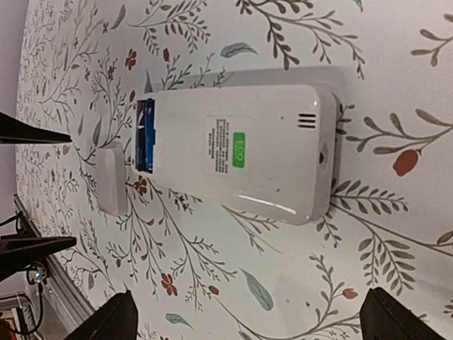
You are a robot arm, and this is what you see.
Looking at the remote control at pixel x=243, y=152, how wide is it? about 53 millimetres
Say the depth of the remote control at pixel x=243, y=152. about 135 millimetres
